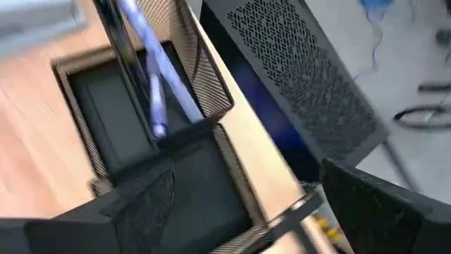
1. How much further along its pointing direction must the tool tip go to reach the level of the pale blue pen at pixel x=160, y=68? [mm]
Around 74 mm to go.
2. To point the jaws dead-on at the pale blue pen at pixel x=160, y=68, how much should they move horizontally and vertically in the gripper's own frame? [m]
The sideways and vertical offset from the gripper's axis to the pale blue pen at pixel x=160, y=68 is 0.059 m left and 0.039 m up.
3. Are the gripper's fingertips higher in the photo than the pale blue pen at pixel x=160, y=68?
No.
